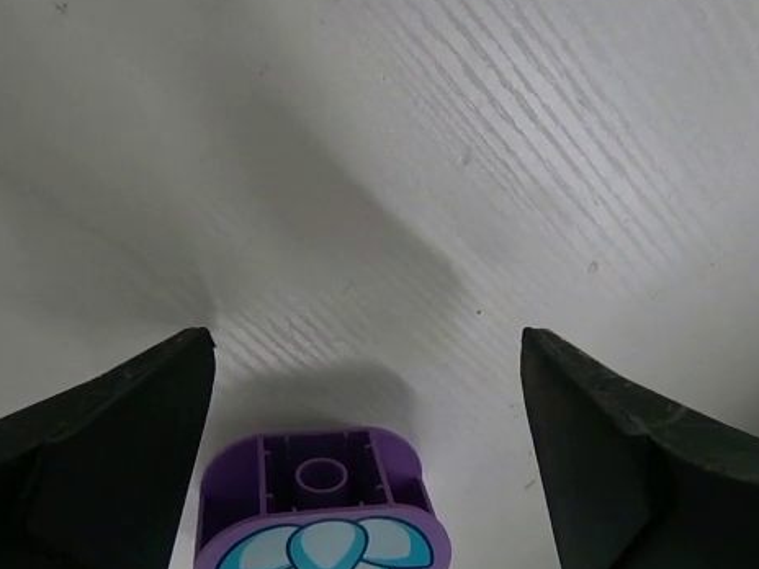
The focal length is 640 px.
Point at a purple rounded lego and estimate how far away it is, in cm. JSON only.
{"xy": [319, 528], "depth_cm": 14.9}
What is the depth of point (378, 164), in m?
0.149
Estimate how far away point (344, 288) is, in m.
0.160
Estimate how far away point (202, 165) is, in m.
0.141
